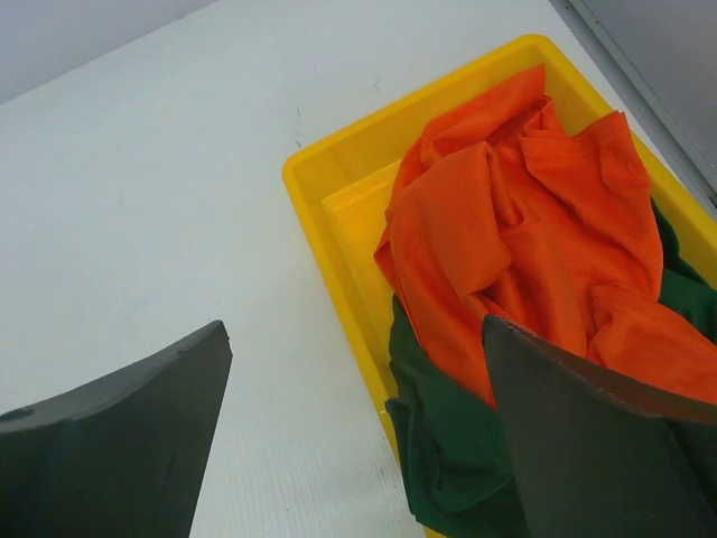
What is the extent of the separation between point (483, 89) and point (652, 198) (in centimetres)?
18.0

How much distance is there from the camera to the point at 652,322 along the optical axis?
0.848 feet

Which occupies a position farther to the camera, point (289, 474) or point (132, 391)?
point (289, 474)

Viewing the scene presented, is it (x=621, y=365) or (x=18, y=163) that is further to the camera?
(x=18, y=163)

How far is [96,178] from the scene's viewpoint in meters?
0.55

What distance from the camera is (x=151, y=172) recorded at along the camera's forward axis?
53.5cm

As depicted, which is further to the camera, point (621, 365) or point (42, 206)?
point (42, 206)

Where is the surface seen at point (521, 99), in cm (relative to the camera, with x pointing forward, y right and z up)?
(40.1, 14.8, 16.0)

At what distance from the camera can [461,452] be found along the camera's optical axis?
0.27m

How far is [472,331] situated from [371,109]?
0.32 m

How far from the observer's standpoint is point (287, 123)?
0.52m

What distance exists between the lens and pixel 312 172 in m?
0.41

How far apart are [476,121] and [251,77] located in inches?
12.58

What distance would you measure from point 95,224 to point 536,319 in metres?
0.50

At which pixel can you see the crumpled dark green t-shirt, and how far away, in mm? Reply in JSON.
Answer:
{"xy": [448, 448], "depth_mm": 270}

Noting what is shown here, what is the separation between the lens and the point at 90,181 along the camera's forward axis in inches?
21.78

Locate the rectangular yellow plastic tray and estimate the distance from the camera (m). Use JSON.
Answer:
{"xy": [336, 169], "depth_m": 0.420}

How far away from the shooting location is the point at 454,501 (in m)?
0.25

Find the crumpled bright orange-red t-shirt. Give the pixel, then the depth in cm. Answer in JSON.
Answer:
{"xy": [527, 213], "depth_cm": 26.0}

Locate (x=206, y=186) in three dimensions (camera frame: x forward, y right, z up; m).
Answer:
(0.506, -0.178, 0.100)
